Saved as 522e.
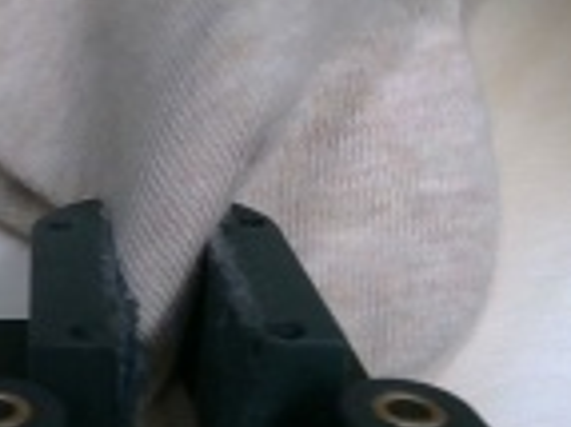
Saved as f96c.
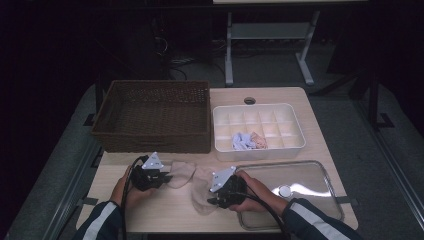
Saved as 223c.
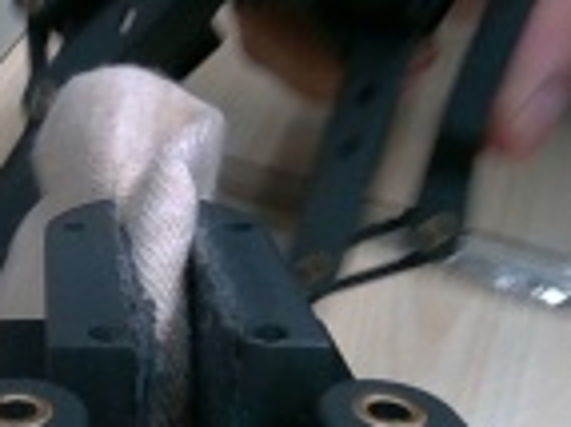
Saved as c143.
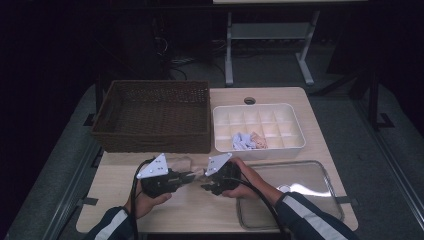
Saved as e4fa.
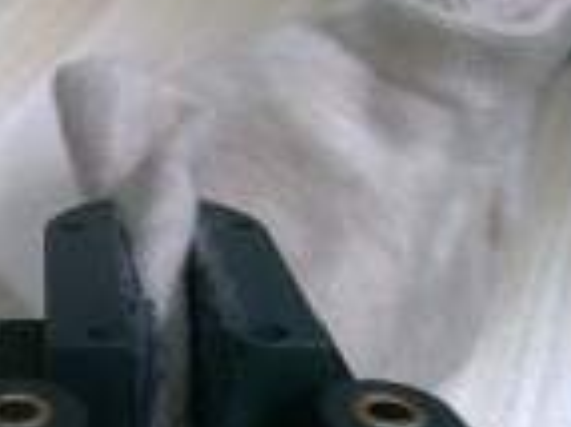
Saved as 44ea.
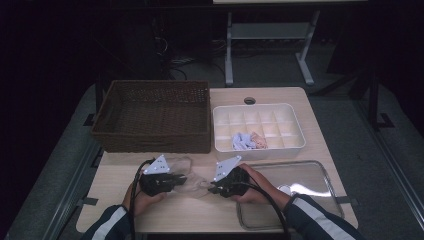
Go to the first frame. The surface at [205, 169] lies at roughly 3.5 inches from the camera.
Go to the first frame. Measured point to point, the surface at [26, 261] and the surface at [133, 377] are 1.3 inches apart.
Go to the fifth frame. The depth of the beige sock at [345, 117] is 5.2 inches.
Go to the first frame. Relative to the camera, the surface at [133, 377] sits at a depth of 3.2 inches.
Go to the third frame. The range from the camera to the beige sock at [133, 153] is 5.0 inches.
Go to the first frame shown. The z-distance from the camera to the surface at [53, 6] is 4.1 inches.
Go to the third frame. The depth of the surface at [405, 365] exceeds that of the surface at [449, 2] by 2.3 inches.
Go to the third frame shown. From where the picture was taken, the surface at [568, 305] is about 10.3 inches away.
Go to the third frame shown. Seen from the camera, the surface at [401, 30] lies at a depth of 6.8 inches.
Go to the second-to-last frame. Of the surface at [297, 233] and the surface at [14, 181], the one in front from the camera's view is the surface at [297, 233].
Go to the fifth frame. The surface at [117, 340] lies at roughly 3.0 inches from the camera.
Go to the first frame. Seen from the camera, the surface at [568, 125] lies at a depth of 5.4 inches.
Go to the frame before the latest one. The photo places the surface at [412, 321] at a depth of 4.9 inches.
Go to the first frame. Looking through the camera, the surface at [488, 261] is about 4.6 inches away.
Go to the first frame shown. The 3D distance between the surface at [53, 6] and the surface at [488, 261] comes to 2.5 inches.
